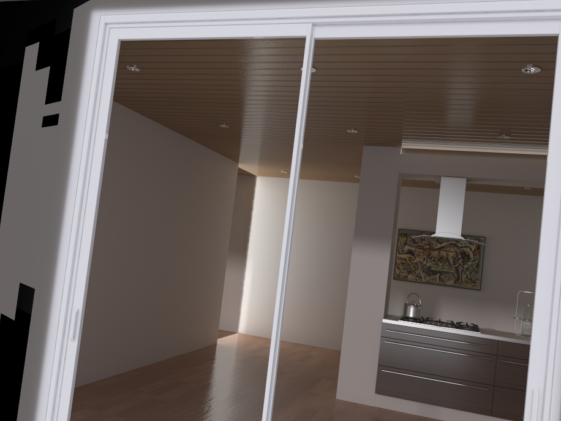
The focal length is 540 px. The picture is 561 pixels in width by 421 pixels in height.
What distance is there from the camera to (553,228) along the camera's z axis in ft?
7.10

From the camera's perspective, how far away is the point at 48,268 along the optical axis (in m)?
2.80

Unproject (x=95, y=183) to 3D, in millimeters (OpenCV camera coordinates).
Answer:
(-958, -140, 2798)

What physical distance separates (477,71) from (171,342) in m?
4.84

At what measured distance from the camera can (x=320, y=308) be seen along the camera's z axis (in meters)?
8.80

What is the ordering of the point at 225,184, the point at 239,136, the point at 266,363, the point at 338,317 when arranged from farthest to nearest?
1. the point at 338,317
2. the point at 225,184
3. the point at 266,363
4. the point at 239,136

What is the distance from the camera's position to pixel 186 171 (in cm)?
664

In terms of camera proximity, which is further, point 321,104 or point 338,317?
point 338,317

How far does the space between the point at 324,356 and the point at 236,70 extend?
17.3ft

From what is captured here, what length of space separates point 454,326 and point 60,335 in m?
3.94

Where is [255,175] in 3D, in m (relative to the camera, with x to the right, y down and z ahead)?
(-0.44, -0.60, 9.35)

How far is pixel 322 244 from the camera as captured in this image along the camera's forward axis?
8910mm

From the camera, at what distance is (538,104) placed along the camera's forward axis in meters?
3.85

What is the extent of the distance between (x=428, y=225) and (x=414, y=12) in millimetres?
6405

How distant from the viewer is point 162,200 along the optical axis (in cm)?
616

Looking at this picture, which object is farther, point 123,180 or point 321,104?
point 123,180

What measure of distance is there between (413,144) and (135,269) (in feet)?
10.4

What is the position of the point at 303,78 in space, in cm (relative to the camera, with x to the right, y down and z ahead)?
(11, -61, 252)

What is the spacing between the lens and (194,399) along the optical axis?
199 inches

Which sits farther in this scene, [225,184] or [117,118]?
[225,184]

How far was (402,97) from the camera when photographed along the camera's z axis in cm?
403

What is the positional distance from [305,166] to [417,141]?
2.57 m

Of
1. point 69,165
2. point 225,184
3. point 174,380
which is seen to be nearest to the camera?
point 69,165
